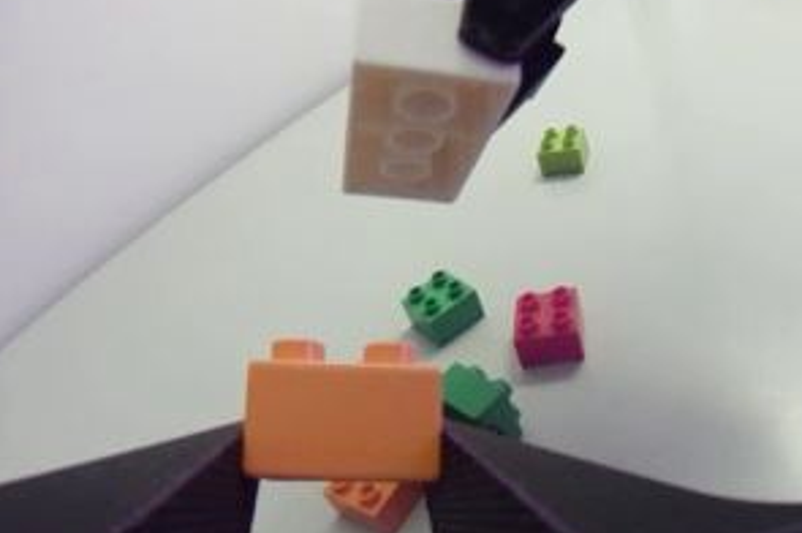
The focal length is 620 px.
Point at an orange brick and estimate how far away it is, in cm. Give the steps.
Pixel: (341, 417)
Edges: (247, 408), (442, 413)
Size in pixels = sqrt((442 - 247)^2 + (413 - 408)^2) = 195 px
Physical size: about 3.4 cm
Depth = focal length * physical size / size in pixels = 620 * 3.4 / 195 = 10.8 cm
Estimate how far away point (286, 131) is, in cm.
73.6
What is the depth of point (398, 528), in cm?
24.3
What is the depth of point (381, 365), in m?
0.109
